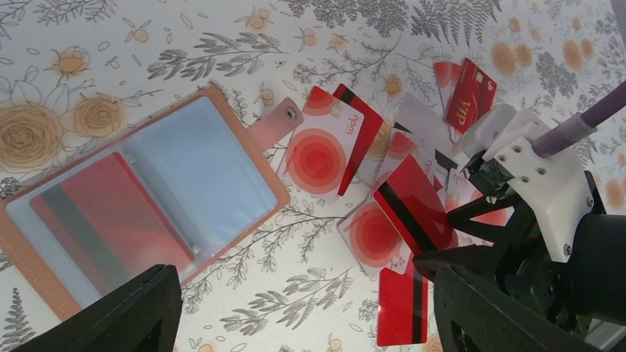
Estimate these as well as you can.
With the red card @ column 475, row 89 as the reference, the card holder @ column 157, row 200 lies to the left in the picture.
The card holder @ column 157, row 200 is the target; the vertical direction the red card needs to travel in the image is down.
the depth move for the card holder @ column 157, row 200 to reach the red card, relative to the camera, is farther
